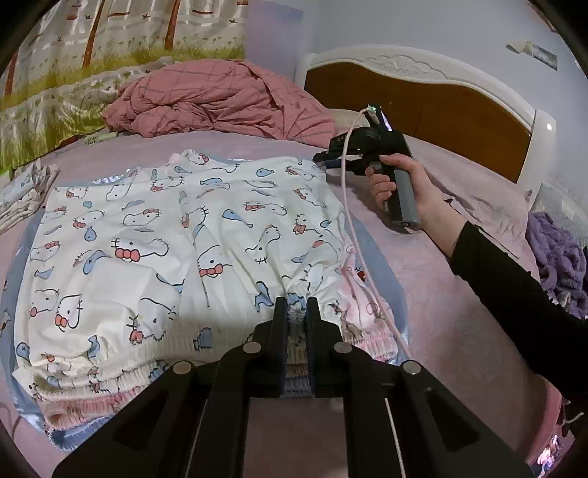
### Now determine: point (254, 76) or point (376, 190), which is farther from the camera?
point (254, 76)

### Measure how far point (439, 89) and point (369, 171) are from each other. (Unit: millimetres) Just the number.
799

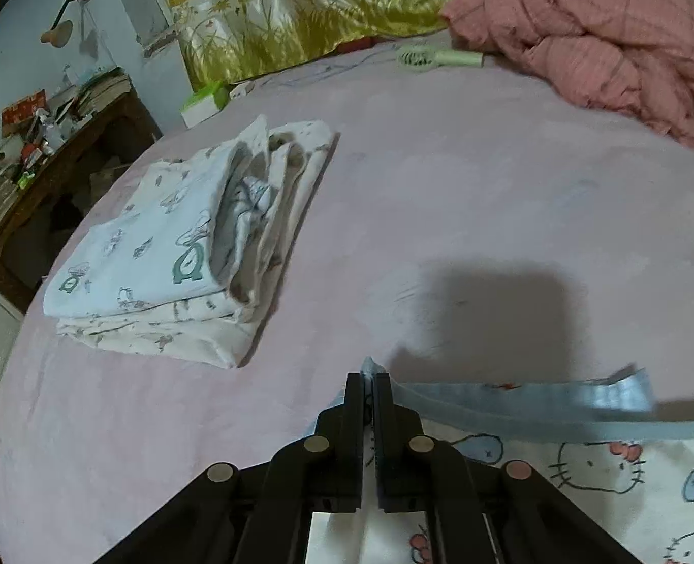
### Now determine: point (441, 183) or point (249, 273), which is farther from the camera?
point (441, 183)

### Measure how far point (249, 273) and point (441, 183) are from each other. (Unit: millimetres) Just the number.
173

